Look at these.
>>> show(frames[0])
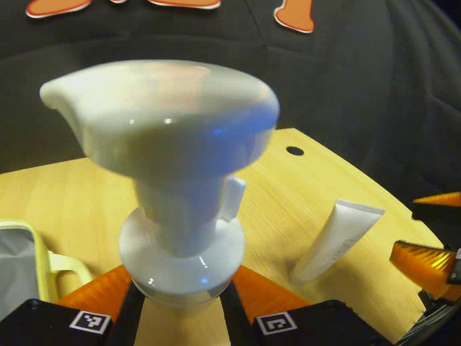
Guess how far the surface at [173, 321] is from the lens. 20.9 cm
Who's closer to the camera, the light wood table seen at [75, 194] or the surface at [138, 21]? the surface at [138, 21]
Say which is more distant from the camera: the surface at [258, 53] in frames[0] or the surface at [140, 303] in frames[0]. the surface at [258, 53] in frames[0]
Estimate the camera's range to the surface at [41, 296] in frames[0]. 13.7 cm
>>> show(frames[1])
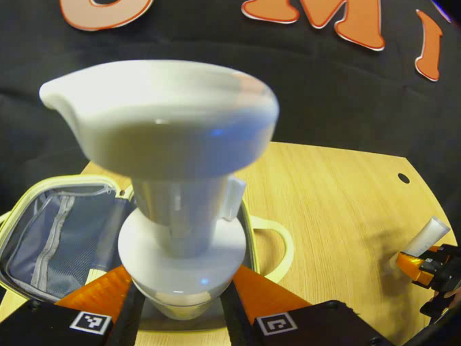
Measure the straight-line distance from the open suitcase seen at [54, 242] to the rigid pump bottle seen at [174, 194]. 39.3 cm
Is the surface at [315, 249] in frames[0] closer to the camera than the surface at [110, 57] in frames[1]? yes
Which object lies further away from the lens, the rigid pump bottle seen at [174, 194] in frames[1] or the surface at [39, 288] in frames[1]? the surface at [39, 288] in frames[1]
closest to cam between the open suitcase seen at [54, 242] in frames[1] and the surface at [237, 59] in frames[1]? the open suitcase seen at [54, 242] in frames[1]
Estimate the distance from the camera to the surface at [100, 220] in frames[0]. 33.9 cm
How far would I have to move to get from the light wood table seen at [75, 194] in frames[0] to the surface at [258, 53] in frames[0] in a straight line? 60.0 cm
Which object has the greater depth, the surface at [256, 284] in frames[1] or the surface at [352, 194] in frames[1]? the surface at [352, 194] in frames[1]
